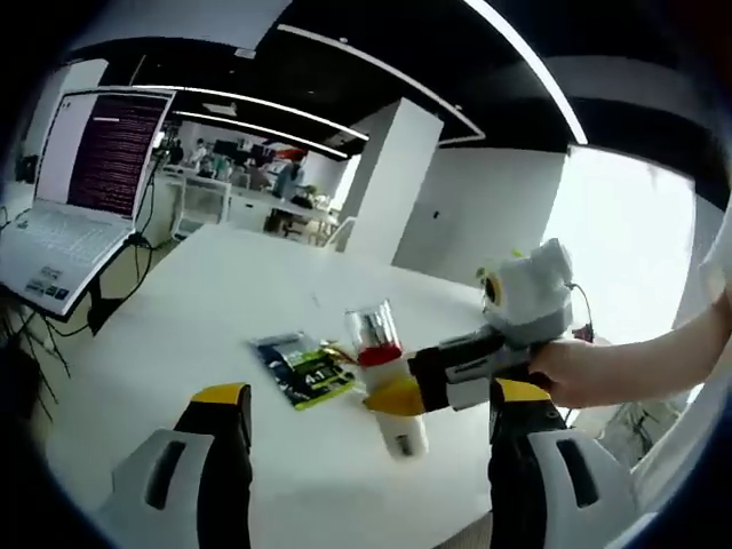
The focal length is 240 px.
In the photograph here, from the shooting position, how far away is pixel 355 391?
1.172ft

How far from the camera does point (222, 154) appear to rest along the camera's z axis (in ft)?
14.091

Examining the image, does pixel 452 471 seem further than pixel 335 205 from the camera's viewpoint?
No

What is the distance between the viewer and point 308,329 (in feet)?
1.578

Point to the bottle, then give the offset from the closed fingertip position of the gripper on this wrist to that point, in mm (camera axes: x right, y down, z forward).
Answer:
(383, 366), offset (13, 23, 57)

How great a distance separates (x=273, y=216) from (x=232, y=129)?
3185 millimetres

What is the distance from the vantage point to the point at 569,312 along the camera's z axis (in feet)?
0.470

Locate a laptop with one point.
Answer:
(74, 195)

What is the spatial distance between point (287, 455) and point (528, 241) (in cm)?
288.0

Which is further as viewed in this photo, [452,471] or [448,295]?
[448,295]

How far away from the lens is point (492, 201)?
2806 mm

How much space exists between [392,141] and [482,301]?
2298mm

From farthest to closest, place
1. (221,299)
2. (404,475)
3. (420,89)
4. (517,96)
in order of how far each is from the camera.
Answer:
(420,89), (517,96), (221,299), (404,475)

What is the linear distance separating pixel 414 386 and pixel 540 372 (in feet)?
0.337

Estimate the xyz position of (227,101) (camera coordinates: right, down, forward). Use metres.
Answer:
(-3.256, -3.904, 3.686)

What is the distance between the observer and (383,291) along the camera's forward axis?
0.905m

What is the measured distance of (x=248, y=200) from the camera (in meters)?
2.064

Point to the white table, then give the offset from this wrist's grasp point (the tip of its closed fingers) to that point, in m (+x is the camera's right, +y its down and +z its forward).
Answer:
(229, 286), offset (-0.337, -0.020, 0.385)

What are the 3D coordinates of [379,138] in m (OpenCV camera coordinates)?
(0.107, -1.775, 2.837)

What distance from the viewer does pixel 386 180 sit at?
9.498ft
